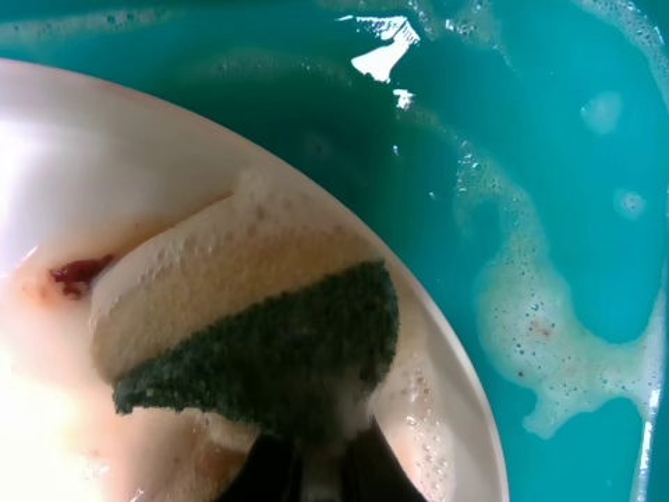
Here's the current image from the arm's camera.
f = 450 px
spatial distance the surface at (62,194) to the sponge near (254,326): 4.4 cm
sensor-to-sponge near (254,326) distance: 7.8 cm
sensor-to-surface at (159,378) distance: 8.0 cm
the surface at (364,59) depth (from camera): 8.4 cm
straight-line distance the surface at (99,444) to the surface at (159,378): 3.4 cm
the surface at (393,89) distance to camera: 8.6 cm
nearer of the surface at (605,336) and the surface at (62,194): The surface at (62,194)
